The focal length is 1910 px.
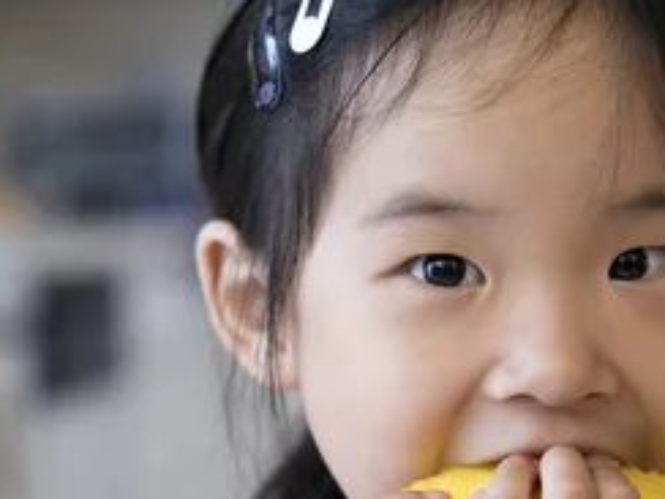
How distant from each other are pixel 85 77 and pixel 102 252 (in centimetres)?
112

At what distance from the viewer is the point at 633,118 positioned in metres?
0.72

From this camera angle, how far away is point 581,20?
0.74 metres

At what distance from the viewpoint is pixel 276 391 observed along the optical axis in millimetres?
840

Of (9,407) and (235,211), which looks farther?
(9,407)

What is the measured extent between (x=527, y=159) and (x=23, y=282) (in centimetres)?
196

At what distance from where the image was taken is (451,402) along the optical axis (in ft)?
2.36

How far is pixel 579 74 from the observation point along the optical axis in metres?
0.72

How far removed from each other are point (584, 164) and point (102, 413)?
2.34 metres

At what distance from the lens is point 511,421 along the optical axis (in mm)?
711

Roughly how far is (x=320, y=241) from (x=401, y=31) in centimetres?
9

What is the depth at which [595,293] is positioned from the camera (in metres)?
0.70

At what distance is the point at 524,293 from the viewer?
27.6 inches

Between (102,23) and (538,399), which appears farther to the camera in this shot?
(102,23)

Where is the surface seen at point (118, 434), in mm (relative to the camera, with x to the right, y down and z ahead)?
(-343, 298, 3064)

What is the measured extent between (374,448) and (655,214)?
0.46ft

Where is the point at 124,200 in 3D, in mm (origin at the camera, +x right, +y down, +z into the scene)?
(-389, -91, 3590)

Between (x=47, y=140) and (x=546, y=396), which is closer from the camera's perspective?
(x=546, y=396)

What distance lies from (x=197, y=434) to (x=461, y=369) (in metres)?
2.53

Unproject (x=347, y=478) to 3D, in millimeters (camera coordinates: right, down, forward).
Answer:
(6, 92, 763)

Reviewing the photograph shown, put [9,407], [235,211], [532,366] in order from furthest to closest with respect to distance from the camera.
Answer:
1. [9,407]
2. [235,211]
3. [532,366]

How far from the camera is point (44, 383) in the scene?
2737 millimetres

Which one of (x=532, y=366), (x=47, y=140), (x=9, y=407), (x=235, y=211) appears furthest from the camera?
(x=47, y=140)
